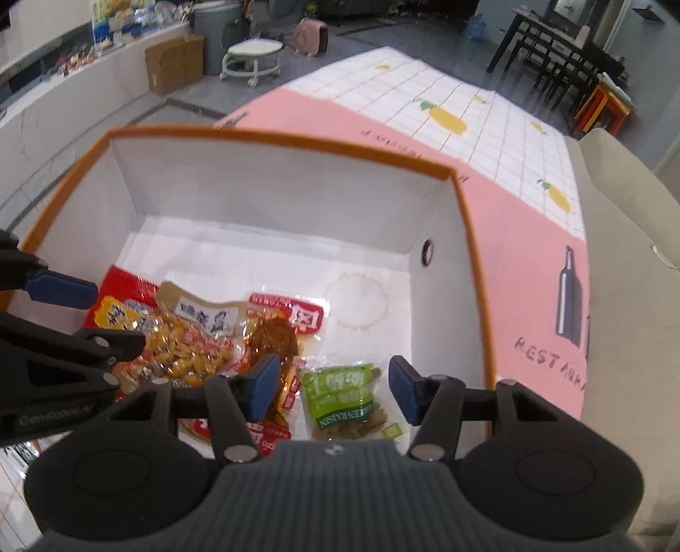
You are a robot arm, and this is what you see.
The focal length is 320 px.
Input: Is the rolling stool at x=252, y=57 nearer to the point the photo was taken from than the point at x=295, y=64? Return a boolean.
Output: True
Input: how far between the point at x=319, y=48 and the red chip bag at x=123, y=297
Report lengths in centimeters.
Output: The 3D distance between the point at x=319, y=48 and the red chip bag at x=123, y=297 comes to 192.4 centimeters.
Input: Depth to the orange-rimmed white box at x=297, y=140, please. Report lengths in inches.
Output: The camera is separated from the orange-rimmed white box at x=297, y=140 by 8.3 inches.
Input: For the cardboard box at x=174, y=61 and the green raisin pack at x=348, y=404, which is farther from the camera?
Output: Checking the cardboard box at x=174, y=61 against the green raisin pack at x=348, y=404, the farther from the camera turns out to be the cardboard box.
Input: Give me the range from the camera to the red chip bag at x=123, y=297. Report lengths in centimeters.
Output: In this image, the depth of the red chip bag at x=123, y=297 is roughly 22.0 centimeters.
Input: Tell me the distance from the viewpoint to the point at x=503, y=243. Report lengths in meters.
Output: The range from the camera to the point at x=503, y=243 is 0.354 meters.
